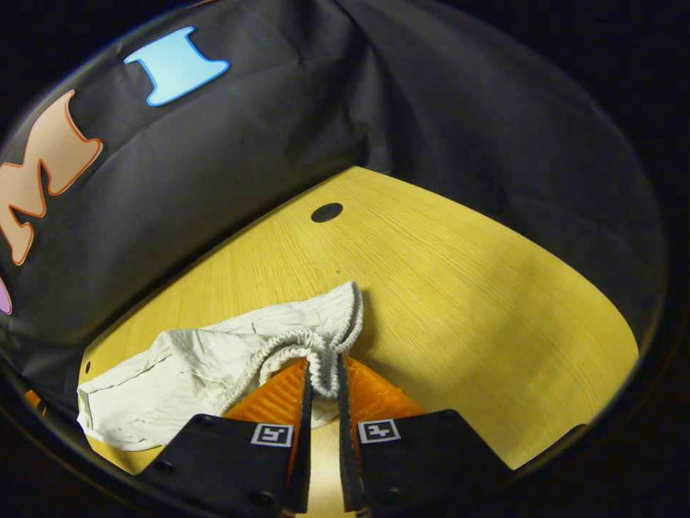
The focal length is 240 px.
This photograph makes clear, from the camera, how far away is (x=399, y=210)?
0.309m

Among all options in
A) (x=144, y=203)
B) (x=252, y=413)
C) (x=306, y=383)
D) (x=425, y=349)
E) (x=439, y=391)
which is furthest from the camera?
(x=144, y=203)

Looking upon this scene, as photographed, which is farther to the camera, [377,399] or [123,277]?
[123,277]

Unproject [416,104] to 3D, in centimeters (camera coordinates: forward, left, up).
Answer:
(42.0, -18.4, 41.8)

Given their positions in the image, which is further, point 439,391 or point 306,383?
point 439,391

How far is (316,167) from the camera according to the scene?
44.6cm

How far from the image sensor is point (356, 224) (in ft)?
1.048

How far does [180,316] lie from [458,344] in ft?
1.290

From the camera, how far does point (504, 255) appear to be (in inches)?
7.68

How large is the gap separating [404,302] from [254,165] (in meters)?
0.368

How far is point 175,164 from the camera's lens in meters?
0.288

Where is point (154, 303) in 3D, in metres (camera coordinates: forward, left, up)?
(0.364, 0.405, -0.108)

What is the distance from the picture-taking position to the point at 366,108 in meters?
0.413

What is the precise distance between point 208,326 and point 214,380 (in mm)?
107

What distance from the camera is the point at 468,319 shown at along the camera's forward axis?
0.545 feet

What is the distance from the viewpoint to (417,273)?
0.728ft

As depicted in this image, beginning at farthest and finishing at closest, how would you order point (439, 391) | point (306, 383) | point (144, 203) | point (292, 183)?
point (292, 183), point (144, 203), point (439, 391), point (306, 383)

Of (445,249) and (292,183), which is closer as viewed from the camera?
(445,249)

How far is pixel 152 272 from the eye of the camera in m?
0.369

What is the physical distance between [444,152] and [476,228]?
1.290 ft

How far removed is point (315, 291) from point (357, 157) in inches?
15.12

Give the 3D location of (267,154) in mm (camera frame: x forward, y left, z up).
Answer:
(373, 140, 223)

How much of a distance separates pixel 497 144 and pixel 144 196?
727 mm
